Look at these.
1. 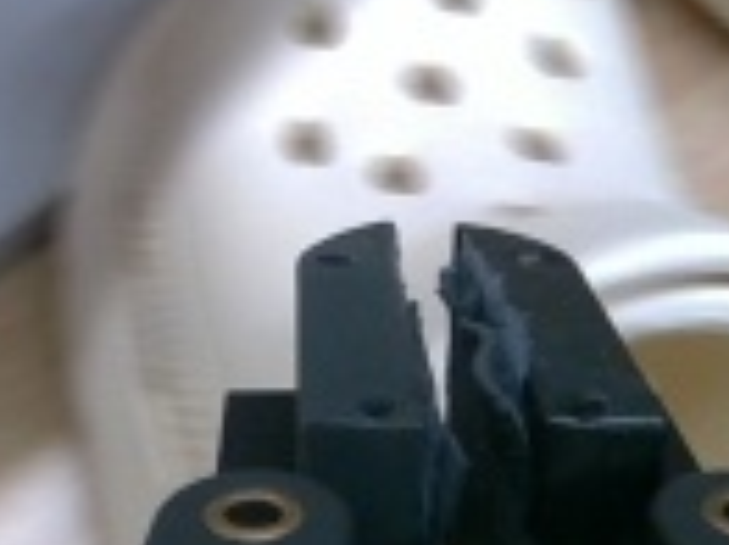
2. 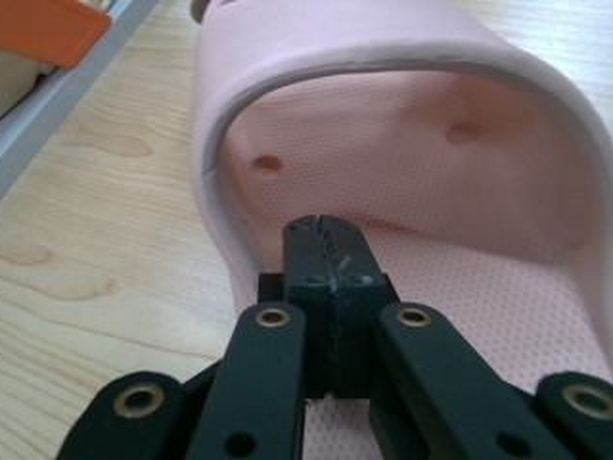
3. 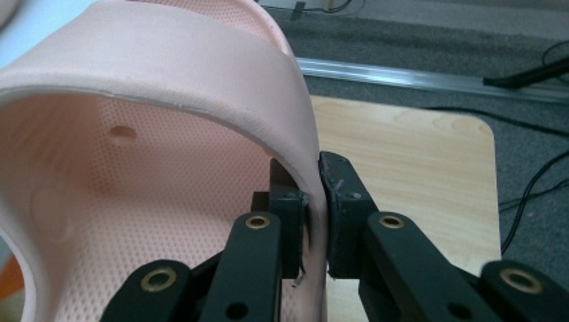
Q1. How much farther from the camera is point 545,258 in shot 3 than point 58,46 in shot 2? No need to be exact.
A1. 648 millimeters

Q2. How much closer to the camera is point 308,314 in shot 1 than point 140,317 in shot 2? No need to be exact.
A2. 48 millimeters

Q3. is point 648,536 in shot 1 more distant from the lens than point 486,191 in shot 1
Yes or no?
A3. no

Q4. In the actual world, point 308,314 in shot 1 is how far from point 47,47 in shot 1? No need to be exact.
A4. 186 millimeters

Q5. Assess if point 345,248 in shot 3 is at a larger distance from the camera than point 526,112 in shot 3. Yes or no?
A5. no

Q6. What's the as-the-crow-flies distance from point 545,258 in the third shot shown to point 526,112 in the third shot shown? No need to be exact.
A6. 531 millimeters

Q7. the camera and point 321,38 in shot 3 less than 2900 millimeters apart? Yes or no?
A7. yes

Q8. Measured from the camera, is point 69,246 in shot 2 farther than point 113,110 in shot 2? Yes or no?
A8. no

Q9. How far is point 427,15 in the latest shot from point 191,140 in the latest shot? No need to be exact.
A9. 1528 millimeters

